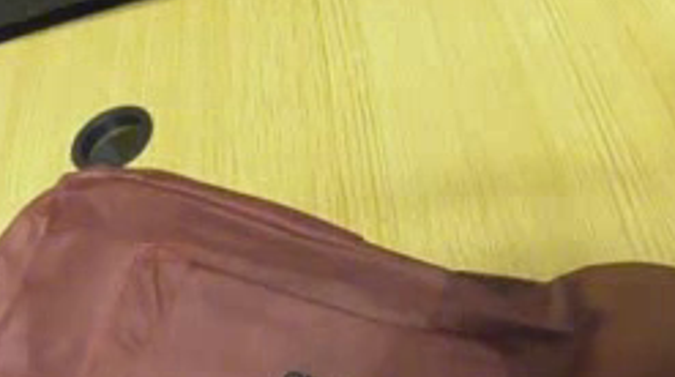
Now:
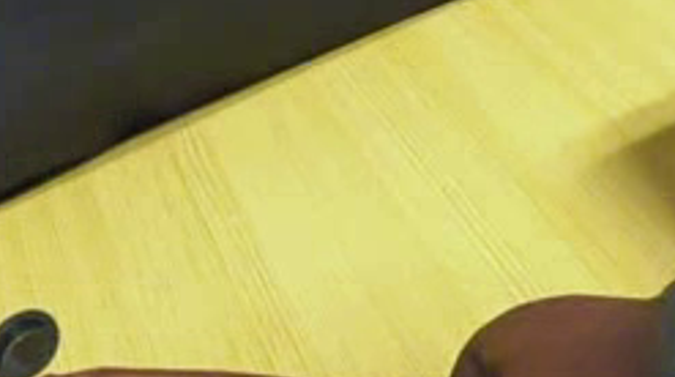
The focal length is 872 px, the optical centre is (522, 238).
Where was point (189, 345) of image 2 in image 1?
[271, 170]
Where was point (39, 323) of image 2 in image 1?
[136, 121]
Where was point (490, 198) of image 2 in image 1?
[621, 86]
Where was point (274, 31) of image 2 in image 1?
out of view
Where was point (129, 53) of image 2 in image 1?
out of view
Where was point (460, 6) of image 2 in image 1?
out of view
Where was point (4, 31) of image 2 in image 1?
out of view
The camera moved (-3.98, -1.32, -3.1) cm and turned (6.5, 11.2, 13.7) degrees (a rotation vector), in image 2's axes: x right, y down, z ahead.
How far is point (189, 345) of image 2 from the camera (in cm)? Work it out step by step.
Same point in image 1: (271, 170)
Lens distortion: too large to triangulate
Depth: about 46.8 cm
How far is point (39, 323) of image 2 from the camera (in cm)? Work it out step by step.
Same point in image 1: (136, 121)
Lens distortion: too large to triangulate
Depth: about 48.1 cm
